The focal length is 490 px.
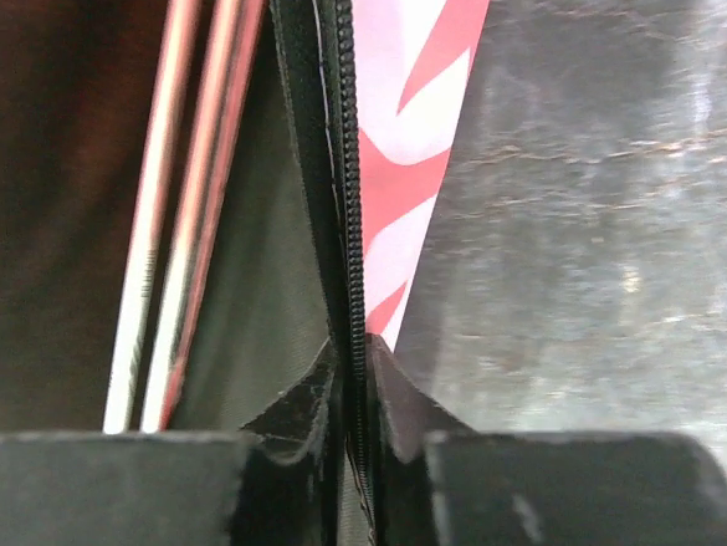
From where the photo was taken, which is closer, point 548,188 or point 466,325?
point 548,188

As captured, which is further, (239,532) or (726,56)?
(726,56)

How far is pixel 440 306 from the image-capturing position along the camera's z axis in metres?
0.207

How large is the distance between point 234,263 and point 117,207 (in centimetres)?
5.6

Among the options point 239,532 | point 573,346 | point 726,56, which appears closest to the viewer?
point 239,532

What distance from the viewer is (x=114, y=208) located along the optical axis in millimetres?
209

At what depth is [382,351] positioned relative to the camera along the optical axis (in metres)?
0.127

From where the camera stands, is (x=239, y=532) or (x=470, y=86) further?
(x=470, y=86)

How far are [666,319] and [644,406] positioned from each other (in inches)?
1.36

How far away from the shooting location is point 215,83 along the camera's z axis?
0.176 m

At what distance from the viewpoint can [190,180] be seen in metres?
0.187

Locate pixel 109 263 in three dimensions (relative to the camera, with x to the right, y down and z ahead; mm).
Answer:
(-112, -4, 214)

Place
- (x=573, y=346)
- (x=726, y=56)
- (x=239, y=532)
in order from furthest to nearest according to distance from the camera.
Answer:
1. (x=573, y=346)
2. (x=726, y=56)
3. (x=239, y=532)

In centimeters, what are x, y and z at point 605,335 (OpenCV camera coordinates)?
(9.1, 2.3, 18.2)

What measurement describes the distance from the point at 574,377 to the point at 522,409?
25 mm

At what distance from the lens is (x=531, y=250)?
188mm

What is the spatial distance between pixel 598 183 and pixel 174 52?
159mm

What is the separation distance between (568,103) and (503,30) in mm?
36

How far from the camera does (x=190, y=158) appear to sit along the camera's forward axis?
0.185 m

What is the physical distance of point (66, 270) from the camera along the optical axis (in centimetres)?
21.3

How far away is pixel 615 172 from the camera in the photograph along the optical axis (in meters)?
0.172

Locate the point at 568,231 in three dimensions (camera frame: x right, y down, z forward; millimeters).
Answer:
(77, -15, 182)

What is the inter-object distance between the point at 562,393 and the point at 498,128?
10.7 centimetres
